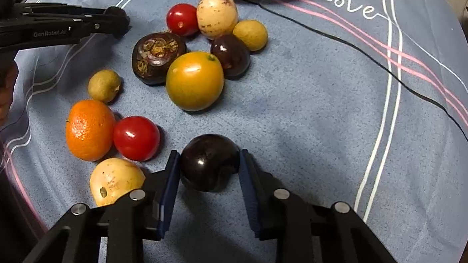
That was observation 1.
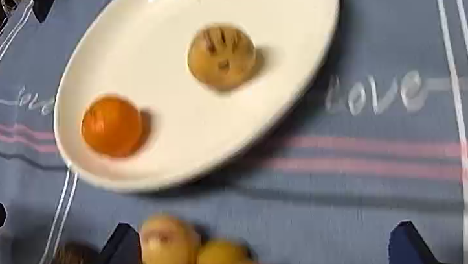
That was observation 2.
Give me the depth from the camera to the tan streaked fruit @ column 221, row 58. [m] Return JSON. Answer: {"value_m": 0.253}
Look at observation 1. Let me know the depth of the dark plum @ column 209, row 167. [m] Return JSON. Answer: {"value_m": 0.107}
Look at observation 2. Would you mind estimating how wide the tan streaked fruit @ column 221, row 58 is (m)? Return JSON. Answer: {"value_m": 0.046}
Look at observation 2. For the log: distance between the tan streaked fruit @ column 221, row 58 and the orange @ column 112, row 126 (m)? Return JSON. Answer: {"value_m": 0.091}
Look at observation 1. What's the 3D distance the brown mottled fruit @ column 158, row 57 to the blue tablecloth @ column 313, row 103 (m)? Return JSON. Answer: {"value_m": 0.119}
